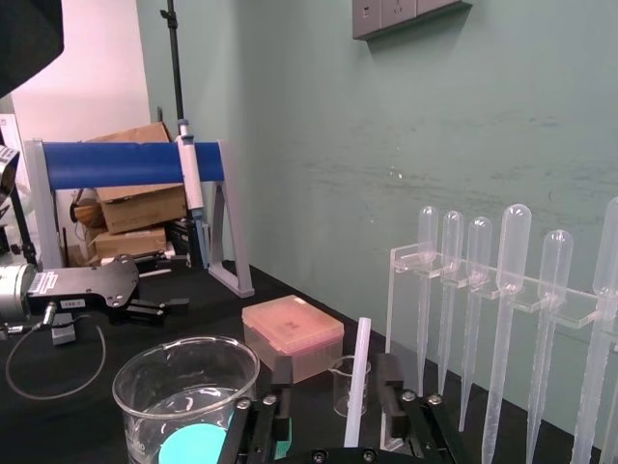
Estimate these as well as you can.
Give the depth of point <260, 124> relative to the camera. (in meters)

1.277 m

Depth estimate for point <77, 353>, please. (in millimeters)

498 mm

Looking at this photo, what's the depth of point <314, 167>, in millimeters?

1066 mm

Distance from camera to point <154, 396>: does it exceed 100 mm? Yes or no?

Yes

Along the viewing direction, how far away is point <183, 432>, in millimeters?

196 mm

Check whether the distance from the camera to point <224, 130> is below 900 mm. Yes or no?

No

